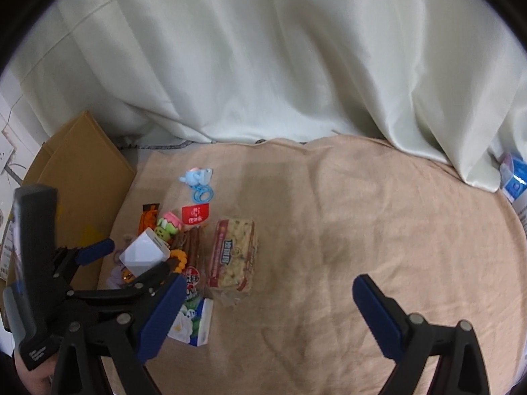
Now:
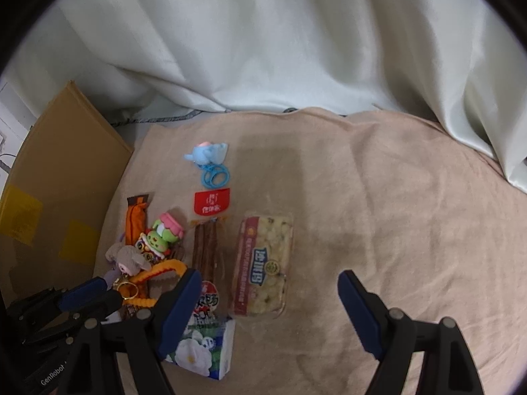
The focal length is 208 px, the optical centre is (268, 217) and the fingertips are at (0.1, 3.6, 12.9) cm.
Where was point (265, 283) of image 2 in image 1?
[231, 263]
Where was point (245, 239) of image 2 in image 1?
[219, 234]
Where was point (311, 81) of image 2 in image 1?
[279, 114]
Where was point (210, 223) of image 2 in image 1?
[195, 229]
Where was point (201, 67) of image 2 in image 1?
[191, 106]
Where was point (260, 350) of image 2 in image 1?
[233, 324]
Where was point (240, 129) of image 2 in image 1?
[222, 157]
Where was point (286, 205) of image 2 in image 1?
[255, 214]
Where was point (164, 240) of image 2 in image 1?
[168, 232]
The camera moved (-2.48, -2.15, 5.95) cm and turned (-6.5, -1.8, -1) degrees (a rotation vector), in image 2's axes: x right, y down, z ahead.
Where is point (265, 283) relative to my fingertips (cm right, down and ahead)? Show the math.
Same point in image 1: (231, 263)
Lens distortion: small
Without the rotation = (231, 263) rotated by (6.5, 1.8, 1) degrees = (238, 238)
Disparity in y = 238 − 283 = -45 px
Pixels from centre = 238 − 217 = 21 px
Depth = (focal length × move down − pixels from centre × move ahead) / disparity = (208 × (-2.15) − 21 × 5.95) / (-45) = (-447.2 − 124.95) / (-45) = -572.15 / (-45) = 12.7 cm
Right of the camera = (x − centre x) × depth / focal length = (265 − 268) × 12.7 / 208 = -0.2 cm
Down from the camera = (y − centre y) × depth / focal length = (283 − 217) × 12.7 / 208 = 4.0 cm
Offset = (right, down, depth) − fingertips = (-0.2, 4.0, 12.7) − (0.1, 3.6, 12.9) = (-0.3, 0.4, -0.2) cm
Between the fingers? yes
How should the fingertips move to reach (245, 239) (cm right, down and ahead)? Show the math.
Same point in image 1: (219, 234)
Lens distortion: small
Without the rotation = (219, 234) rotated by (6.5, 1.8, 1) degrees = (226, 210)
Disparity in y = 210 − 239 = -29 px
Pixels from centre = 210 − 217 = -7 px
Depth = (focal length × move down − pixels from centre × move ahead) / disparity = (208 × (-2.15) − (-7) × 5.95) / (-29) = (-447.2 − (-41.65)) / (-29) = -405.55 / (-29) = 14.0 cm
Right of the camera = (x − centre x) × depth / focal length = (245 − 268) × 14.0 / 208 = -1.5 cm
Down from the camera = (y − centre y) × depth / focal length = (239 − 217) × 14.0 / 208 = 1.5 cm
Offset = (right, down, depth) − fingertips = (-1.5, 1.5, 14.0) − (0.1, 3.6, 12.9) = (-1.6, -2.1, 1.1) cm
Between the fingers? no
